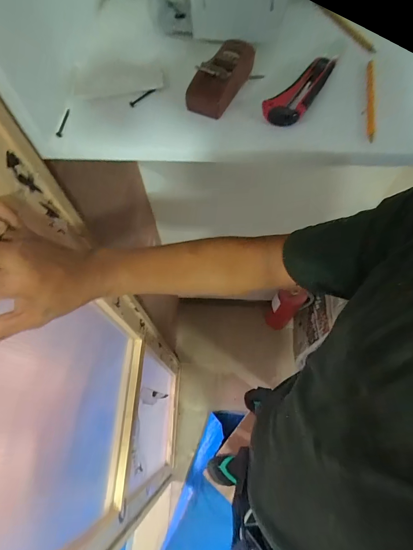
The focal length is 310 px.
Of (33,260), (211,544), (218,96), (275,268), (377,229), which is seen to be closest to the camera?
(33,260)

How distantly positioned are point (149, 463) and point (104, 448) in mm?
671

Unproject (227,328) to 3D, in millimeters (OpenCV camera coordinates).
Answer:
(117, 295, 1686)

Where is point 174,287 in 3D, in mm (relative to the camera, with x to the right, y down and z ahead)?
(-40, 16, 385)

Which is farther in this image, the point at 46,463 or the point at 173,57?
the point at 46,463

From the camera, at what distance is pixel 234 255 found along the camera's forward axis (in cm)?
41.2

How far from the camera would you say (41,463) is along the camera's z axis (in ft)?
5.66

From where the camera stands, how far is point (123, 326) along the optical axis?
0.84 metres

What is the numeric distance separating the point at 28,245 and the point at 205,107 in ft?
0.84

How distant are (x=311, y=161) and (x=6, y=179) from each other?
332 mm

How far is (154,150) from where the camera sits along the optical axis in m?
0.36

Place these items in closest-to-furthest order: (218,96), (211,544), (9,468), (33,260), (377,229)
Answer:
1. (33,260)
2. (377,229)
3. (218,96)
4. (211,544)
5. (9,468)

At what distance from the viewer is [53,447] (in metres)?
1.76

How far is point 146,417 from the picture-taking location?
1.47 meters

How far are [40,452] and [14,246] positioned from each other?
1.94 meters

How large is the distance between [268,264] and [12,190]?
313 mm

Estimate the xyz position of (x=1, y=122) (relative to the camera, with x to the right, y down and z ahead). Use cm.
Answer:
(-20.0, -14.9, 30.2)

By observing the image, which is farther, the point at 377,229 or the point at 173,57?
the point at 173,57

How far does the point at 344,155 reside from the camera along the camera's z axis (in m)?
0.35

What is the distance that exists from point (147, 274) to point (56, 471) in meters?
1.95

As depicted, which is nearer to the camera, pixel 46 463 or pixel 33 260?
pixel 33 260

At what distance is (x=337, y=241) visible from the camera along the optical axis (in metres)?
0.34

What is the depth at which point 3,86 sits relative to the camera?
0.989 feet
